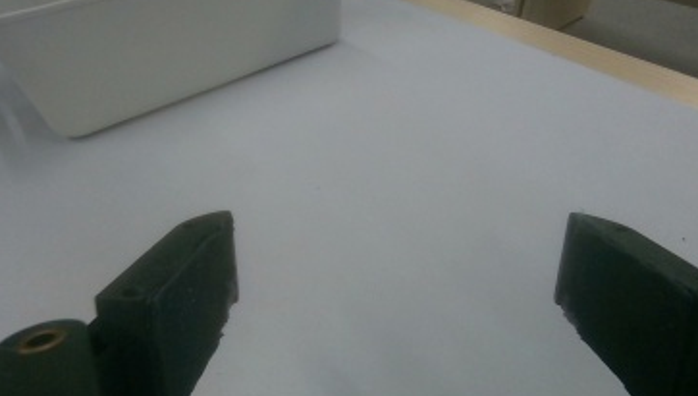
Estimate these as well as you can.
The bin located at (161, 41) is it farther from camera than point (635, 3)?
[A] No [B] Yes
A

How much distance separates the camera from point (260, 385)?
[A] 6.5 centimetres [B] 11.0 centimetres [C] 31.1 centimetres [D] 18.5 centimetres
D

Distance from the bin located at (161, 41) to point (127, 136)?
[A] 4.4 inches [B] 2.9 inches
B

